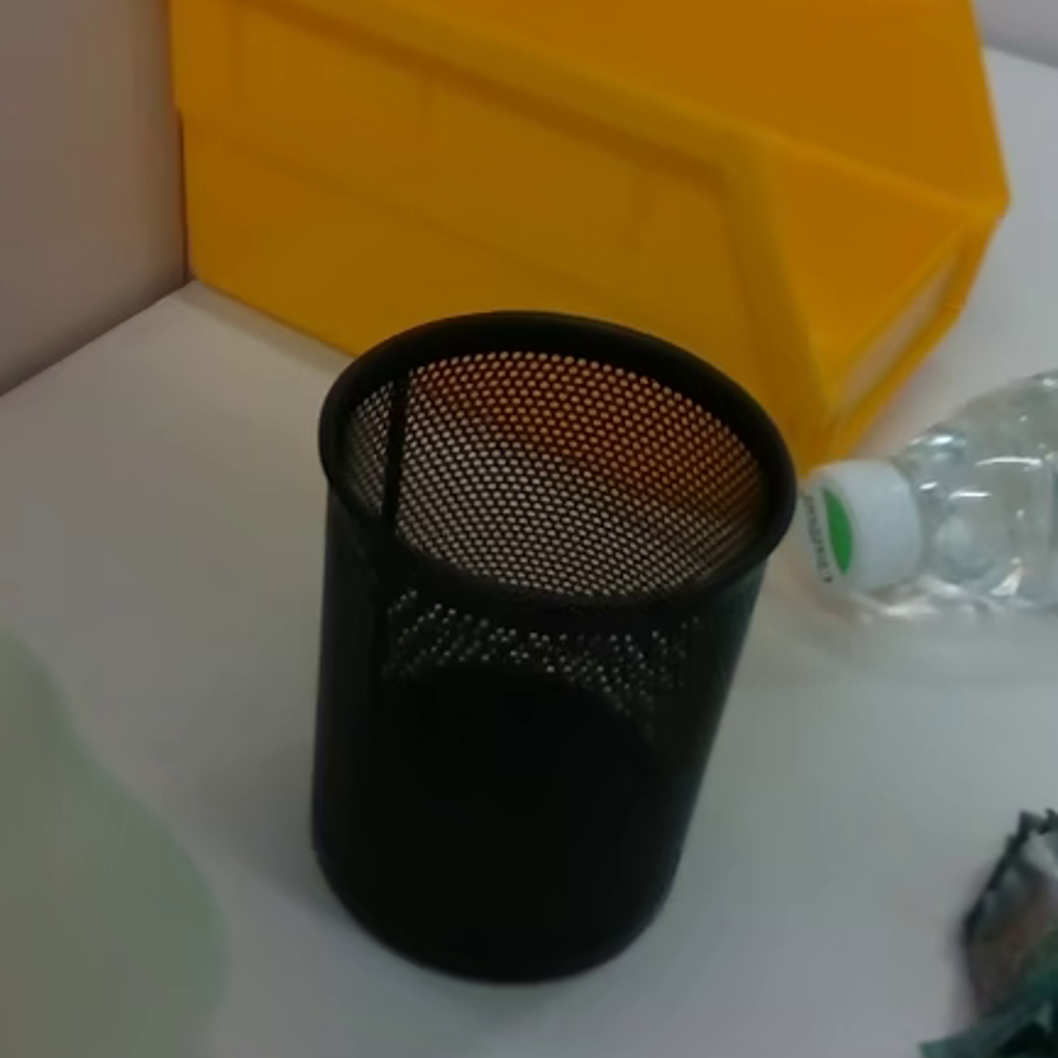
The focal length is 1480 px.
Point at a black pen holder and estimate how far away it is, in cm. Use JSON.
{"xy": [553, 648], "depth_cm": 23.5}
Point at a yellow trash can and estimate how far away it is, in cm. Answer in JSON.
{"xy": [614, 133], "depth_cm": 34.4}
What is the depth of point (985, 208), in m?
0.435
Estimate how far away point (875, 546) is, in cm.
35.5
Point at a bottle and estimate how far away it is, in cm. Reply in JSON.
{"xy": [1042, 487], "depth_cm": 36.6}
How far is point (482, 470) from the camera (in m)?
0.300
